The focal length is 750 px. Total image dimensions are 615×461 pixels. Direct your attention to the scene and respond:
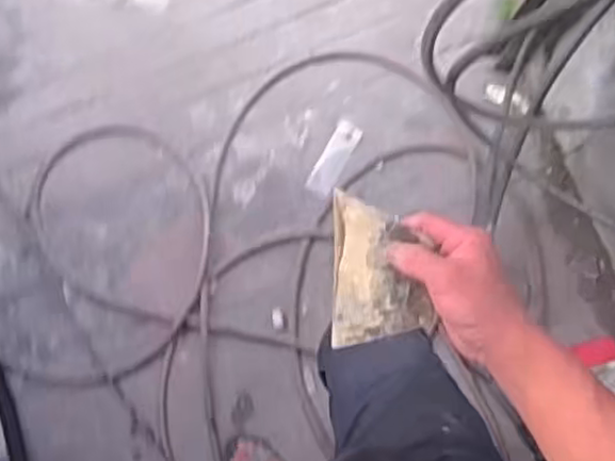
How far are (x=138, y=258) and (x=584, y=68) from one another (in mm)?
837

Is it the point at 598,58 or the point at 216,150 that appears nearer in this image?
the point at 598,58

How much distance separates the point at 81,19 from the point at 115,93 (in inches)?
5.91

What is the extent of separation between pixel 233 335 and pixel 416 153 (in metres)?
0.49

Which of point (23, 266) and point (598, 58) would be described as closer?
point (598, 58)

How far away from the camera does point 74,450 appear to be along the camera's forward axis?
1.31 m

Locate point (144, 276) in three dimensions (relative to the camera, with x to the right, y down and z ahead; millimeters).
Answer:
(-285, 82, 1355)

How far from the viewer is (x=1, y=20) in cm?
144.7

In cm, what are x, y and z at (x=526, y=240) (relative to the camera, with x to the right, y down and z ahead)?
(41.7, 1.8, 140.6)

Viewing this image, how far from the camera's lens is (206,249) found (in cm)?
136.2

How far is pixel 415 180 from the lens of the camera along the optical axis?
1.40 m

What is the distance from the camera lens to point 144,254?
53.77 inches

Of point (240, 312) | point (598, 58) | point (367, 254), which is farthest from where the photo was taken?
point (240, 312)

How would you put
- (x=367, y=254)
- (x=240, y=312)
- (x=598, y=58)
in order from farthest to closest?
(x=240, y=312) → (x=598, y=58) → (x=367, y=254)

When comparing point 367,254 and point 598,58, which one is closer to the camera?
point 367,254

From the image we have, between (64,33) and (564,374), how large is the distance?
48.25 inches

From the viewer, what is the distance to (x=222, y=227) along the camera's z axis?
54.13 inches

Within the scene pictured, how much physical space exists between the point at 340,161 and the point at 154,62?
15.28 inches

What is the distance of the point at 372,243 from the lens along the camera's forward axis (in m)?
0.57

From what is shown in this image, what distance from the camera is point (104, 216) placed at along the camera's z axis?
139.0 centimetres

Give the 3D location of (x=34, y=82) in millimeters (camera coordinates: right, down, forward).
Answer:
(-488, -264, 1429)

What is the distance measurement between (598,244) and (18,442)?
3.593 feet

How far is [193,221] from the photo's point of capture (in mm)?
1374
